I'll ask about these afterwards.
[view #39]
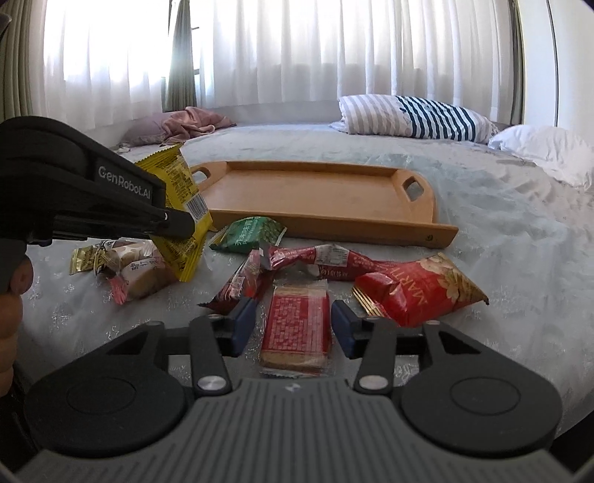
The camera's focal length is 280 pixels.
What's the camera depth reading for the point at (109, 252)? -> About 8.0 inches
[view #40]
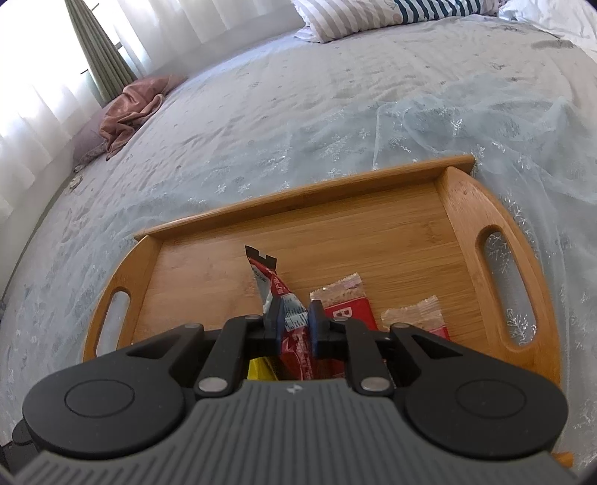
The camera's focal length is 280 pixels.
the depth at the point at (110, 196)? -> About 20.1 inches
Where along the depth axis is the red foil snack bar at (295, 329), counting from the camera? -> About 5.4 inches
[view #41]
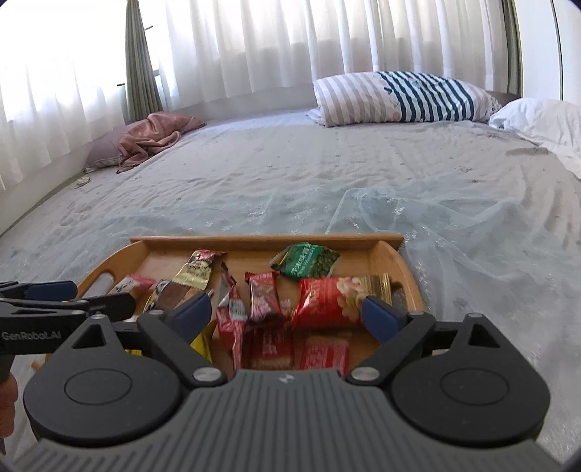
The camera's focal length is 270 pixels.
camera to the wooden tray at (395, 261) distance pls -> About 9.5 inches
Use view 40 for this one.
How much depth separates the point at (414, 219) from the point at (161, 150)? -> About 13.6 inches
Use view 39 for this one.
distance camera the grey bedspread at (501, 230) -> About 11.0 inches
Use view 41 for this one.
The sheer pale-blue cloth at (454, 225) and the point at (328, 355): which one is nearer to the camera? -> The point at (328, 355)
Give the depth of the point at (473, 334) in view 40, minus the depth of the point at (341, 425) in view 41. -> 3.7 inches
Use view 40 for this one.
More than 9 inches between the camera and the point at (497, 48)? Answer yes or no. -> Yes
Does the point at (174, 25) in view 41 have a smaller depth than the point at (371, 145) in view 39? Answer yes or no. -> No
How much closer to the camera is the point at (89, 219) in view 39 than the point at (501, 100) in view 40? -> 7.1 inches
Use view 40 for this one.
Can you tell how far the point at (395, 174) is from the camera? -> About 8.6 inches
